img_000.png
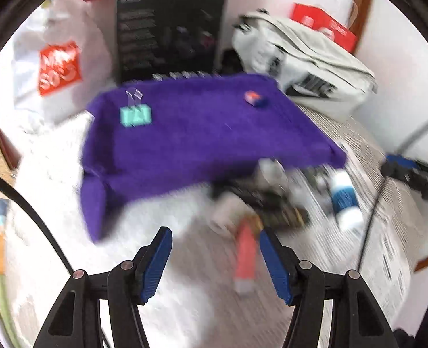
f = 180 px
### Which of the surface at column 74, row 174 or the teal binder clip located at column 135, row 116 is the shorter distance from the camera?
The surface at column 74, row 174.

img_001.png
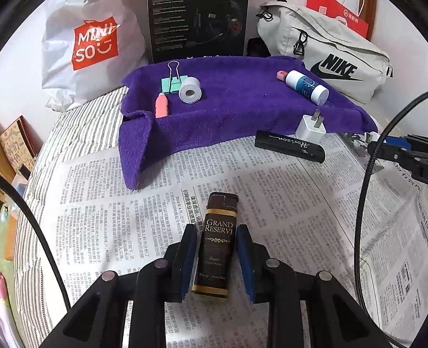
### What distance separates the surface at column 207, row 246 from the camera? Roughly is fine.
Roughly 0.11 m.

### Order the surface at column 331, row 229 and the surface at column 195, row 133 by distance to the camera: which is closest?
The surface at column 331, row 229.

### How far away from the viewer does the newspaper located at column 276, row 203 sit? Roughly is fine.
Roughly 0.14 m.

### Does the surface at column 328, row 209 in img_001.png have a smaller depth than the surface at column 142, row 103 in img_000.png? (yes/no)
Yes.

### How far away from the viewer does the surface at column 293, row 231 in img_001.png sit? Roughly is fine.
Roughly 0.12 m.

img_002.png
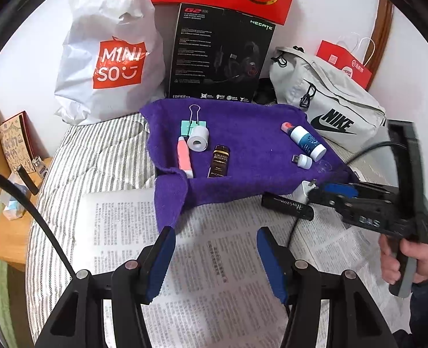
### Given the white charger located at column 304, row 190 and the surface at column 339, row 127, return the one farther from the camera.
The surface at column 339, row 127.

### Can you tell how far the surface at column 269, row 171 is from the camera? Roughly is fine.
Roughly 0.26 m.

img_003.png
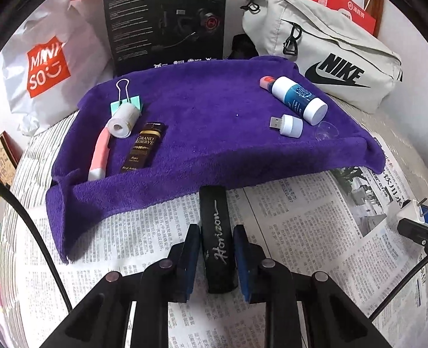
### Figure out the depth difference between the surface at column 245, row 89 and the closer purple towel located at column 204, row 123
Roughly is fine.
Roughly 0.05 m.

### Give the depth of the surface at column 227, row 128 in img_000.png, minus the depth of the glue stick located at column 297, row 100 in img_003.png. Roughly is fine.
0.06 m.

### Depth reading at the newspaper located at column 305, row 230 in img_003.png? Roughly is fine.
Roughly 0.13 m.

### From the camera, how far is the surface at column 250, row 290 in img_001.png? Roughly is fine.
Roughly 0.07 m.

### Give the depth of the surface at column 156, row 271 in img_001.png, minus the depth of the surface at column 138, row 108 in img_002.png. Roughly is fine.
-0.25 m.

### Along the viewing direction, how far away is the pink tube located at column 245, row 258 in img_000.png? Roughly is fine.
Roughly 0.14 m.

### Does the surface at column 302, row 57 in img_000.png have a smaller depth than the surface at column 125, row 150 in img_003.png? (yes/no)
No.

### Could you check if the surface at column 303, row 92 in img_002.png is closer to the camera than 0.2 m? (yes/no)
No.

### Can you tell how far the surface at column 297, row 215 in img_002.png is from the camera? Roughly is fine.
Roughly 0.21 m.

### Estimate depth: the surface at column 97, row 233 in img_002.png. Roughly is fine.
Roughly 0.15 m.

